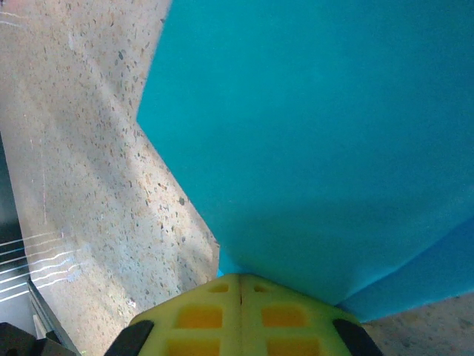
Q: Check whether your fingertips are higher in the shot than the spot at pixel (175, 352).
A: yes
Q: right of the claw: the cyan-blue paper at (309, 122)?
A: yes
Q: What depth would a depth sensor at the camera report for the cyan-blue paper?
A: 66 millimeters
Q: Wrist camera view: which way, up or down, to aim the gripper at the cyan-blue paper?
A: up
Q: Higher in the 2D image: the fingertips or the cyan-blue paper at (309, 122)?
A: the cyan-blue paper at (309, 122)
